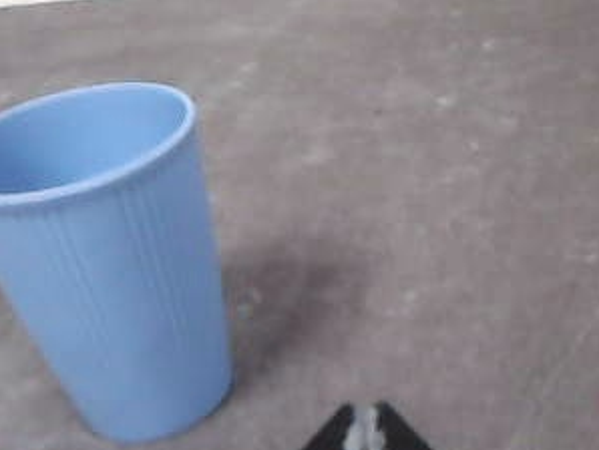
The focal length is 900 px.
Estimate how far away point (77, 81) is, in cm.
64.9
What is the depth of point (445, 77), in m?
0.548
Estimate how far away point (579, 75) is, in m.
0.517
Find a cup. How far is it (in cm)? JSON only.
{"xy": [75, 189], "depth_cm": 25.5}
